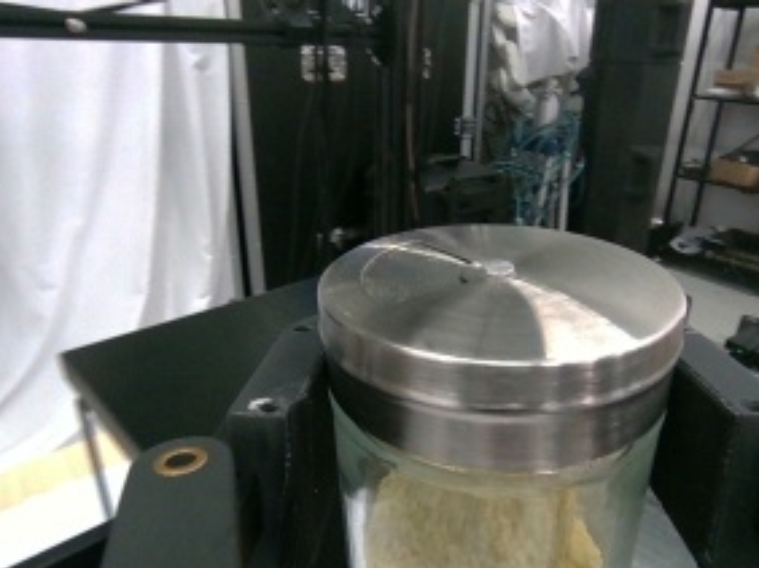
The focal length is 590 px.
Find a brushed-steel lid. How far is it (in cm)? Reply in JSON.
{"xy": [504, 329], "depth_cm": 7.0}
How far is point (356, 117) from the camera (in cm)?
202.5
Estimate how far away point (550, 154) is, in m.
2.230
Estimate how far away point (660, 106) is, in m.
2.189
